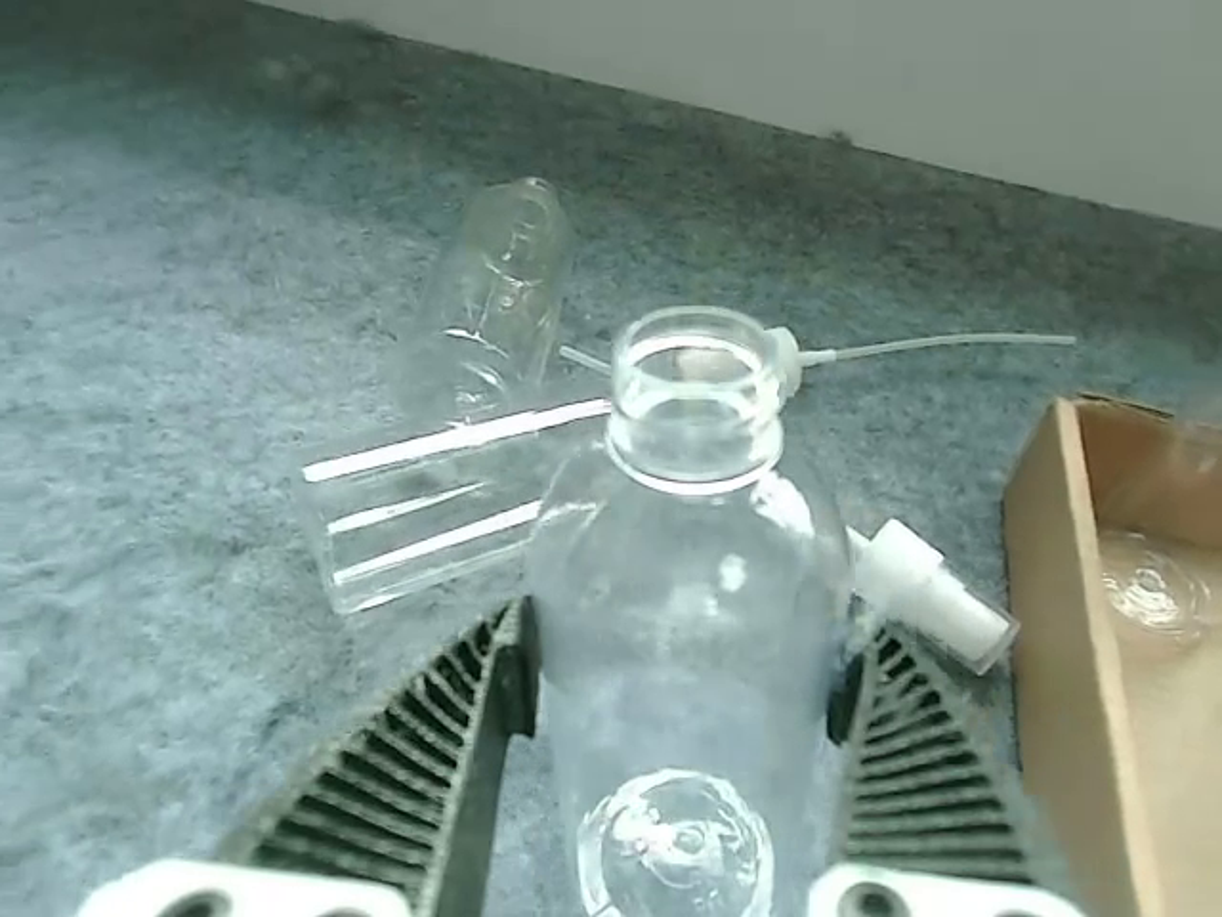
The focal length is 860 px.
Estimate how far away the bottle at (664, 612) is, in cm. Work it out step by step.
Physical size ≈ 4.1 cm
Edge pixels: (537, 612), (846, 612)
Apparent size = 846 - 537 = 309 px
Depth = focal length * physical size / apparent size = 860 * 4.1 / 309 = 11.4 cm
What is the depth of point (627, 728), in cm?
11.5
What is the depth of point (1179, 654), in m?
0.241
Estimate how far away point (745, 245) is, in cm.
35.8
